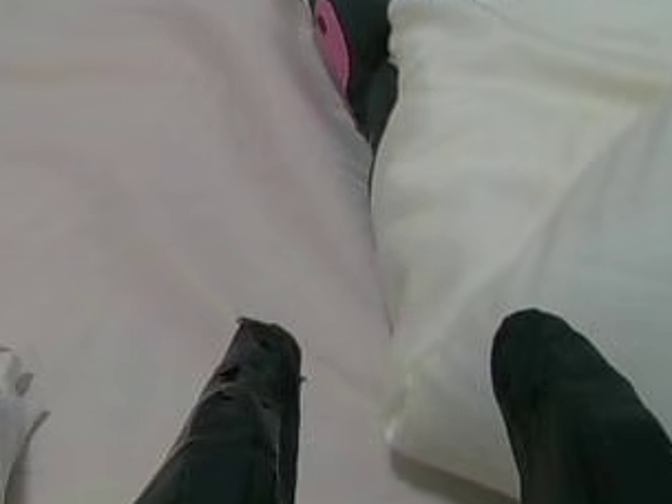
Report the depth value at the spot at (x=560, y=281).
7.7 inches
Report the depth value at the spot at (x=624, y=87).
10.4 inches
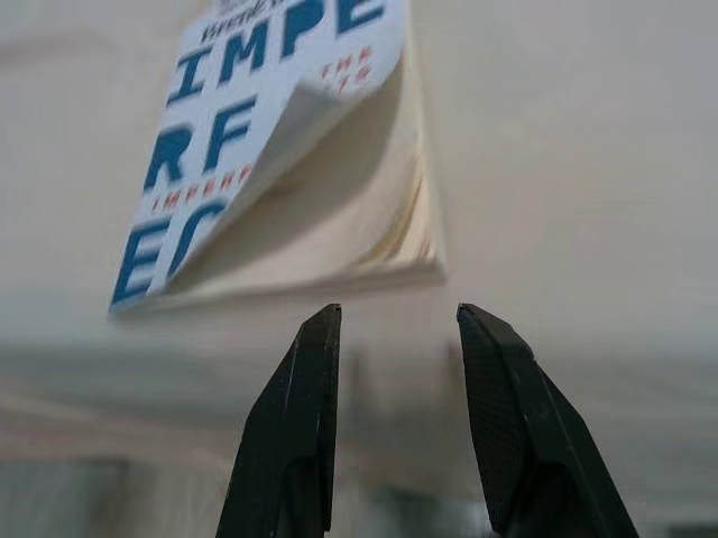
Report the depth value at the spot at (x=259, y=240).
6.6 inches
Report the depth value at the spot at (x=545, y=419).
2.8 inches
